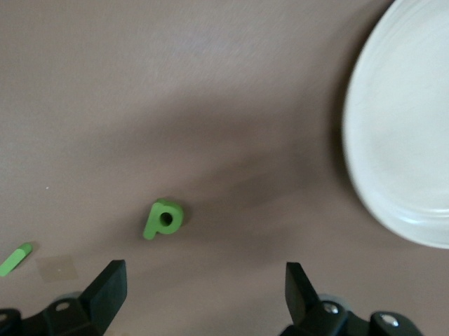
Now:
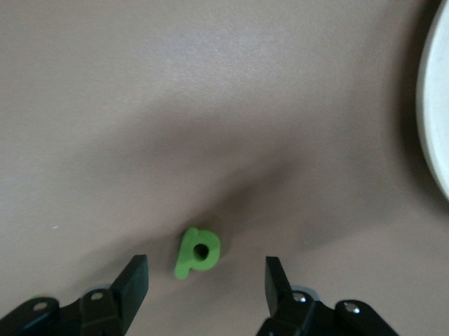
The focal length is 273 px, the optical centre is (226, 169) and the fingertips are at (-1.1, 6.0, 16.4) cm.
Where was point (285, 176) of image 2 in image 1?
[243, 166]
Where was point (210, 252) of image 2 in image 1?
[173, 220]
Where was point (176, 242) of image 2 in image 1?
[146, 208]
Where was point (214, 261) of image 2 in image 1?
[176, 227]
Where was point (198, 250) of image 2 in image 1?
[163, 216]
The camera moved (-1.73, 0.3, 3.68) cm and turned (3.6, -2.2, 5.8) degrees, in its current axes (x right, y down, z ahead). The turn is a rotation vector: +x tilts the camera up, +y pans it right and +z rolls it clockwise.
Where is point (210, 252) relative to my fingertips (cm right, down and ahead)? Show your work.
In image 1: (173, 220)
Lens distortion: small
Without the rotation = (173, 220) rotated by (-3.6, 2.2, -5.8) degrees = (189, 242)
Shift in x = 189 - 210 = -21 px
Pixels from centre = 189 - 226 = -37 px
Depth = (focal length * move right - pixels from centre * move ahead) / shift = (273 * (-1.73) - (-37) * 3.68) / (-21) = (-472.29 - (-136.16)) / (-21) = -336.13 / (-21) = 16.0 cm
Right of the camera = (x - centre x) * depth / focal length = (210 - 226) * 16.0 / 273 = -0.9 cm
Down from the camera = (y - centre y) * depth / focal length = (252 - 169) * 16.0 / 273 = 4.9 cm
From the fingertips = (right, down, depth) - fingertips = (-0.9, 4.9, 16.0) - (-1.1, 6.0, 16.4) = (0.2, -1.1, -0.4) cm
Between the fingers? maybe
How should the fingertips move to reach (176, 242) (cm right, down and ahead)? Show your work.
In image 1: (146, 208)
Lens distortion: small
Without the rotation = (146, 208) rotated by (-3.6, 2.2, -5.8) degrees = (162, 233)
Shift in x = 162 - 176 = -14 px
Pixels from centre = 162 - 226 = -64 px
Depth = (focal length * move right - pixels from centre * move ahead) / shift = (273 * (-1.73) - (-64) * 3.68) / (-14) = (-472.29 - (-235.52)) / (-14) = -236.77 / (-14) = 16.9 cm
Right of the camera = (x - centre x) * depth / focal length = (176 - 226) * 16.9 / 273 = -3.1 cm
Down from the camera = (y - centre y) * depth / focal length = (242 - 169) * 16.9 / 273 = 4.5 cm
From the fingertips = (right, down, depth) - fingertips = (-3.1, 4.5, 16.9) - (-1.1, 6.0, 16.4) = (-2.0, -1.5, 0.5) cm
Between the fingers? maybe
